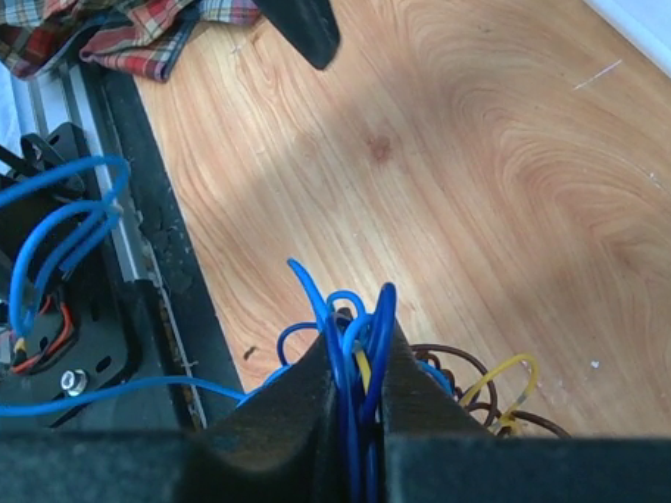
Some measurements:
**Work out how much farther the surface at [181, 111] lies from the camera than the surface at [408, 77] does. In cm, please.**
Roughly 8.5 cm.

**Distance, the surface at [147, 130] to the surface at [283, 108]? In cm, please.**
Roughly 11.1 cm.

**How far from the camera would you say the surface at [147, 130] is? In cm, please.**
Roughly 41.7 cm.

